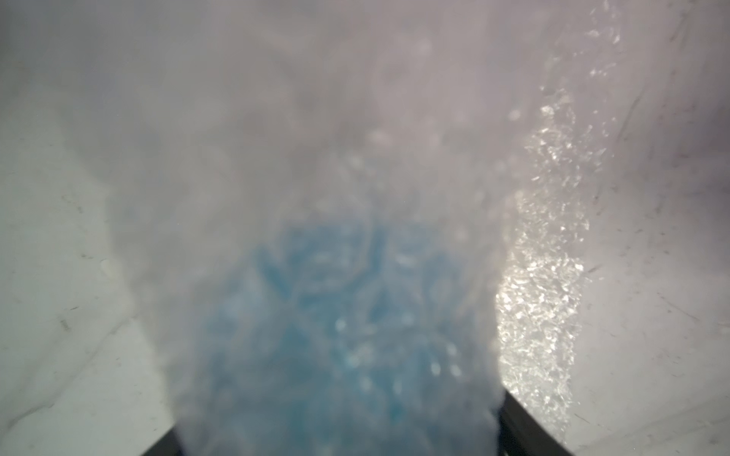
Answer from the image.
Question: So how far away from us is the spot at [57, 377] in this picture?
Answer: 16.6 centimetres

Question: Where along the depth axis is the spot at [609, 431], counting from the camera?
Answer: 16.3 centimetres

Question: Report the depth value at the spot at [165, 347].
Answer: 15.3 centimetres

